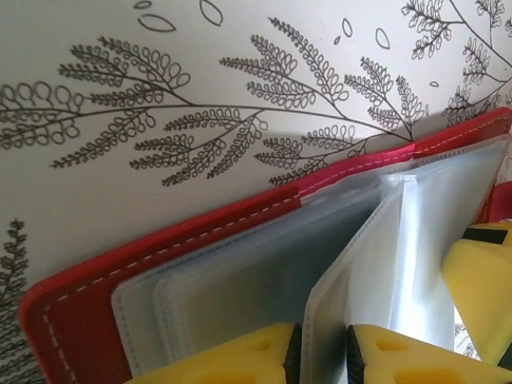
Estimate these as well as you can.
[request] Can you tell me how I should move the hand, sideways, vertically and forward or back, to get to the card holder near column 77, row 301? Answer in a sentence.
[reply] To touch the card holder near column 77, row 301, the robot must shift its gripper 0.045 m left, 0.022 m up and 0.012 m back.
